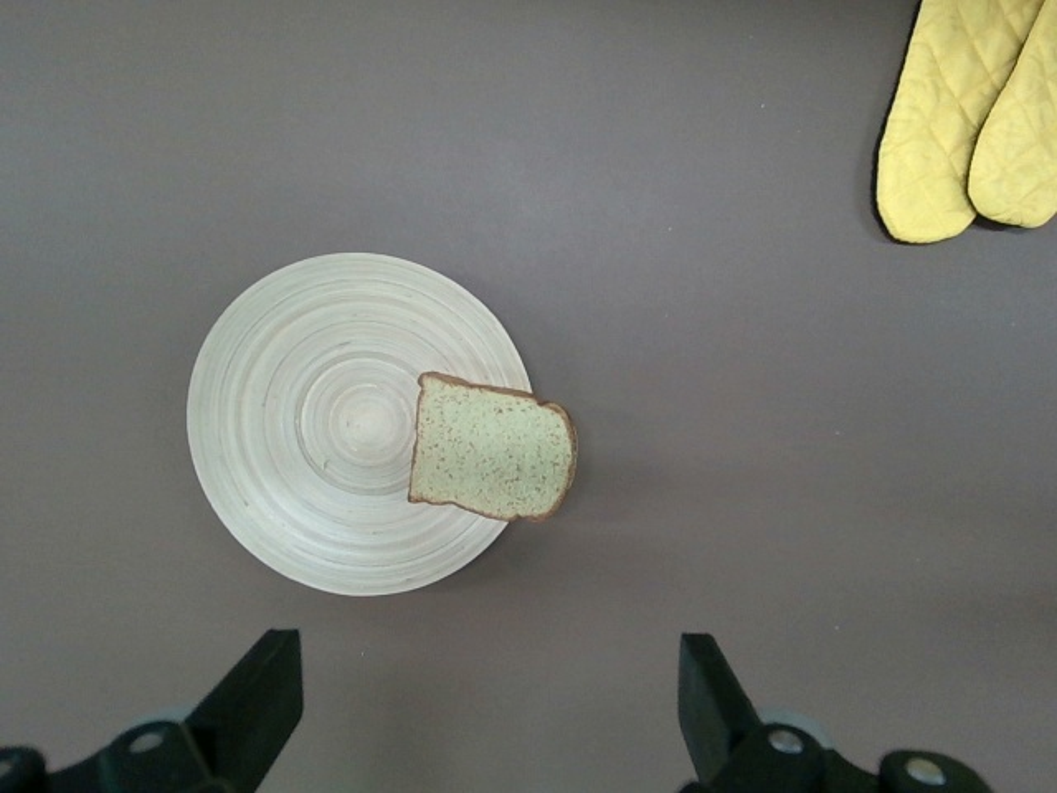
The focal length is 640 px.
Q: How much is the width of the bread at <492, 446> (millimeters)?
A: 141mm.
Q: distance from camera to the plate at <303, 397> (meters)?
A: 0.571m.
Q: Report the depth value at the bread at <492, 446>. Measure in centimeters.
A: 53.9cm.
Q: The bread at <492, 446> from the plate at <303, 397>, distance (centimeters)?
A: 18.0cm.
